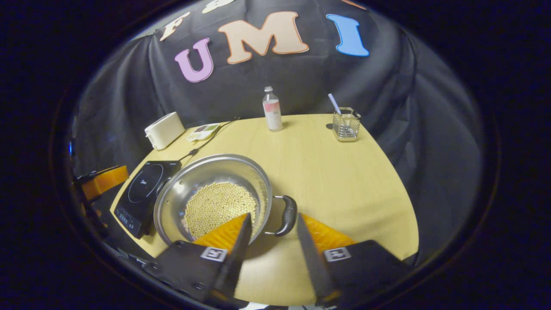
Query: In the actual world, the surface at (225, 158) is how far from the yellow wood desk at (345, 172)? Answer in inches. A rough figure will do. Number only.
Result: 12
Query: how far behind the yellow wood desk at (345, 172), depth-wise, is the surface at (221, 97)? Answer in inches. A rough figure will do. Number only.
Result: 12
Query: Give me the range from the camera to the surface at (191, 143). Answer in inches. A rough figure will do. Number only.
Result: 23
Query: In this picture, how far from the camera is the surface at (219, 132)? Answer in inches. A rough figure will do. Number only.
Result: 25
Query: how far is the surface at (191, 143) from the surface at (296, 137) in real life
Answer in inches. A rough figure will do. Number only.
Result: 20
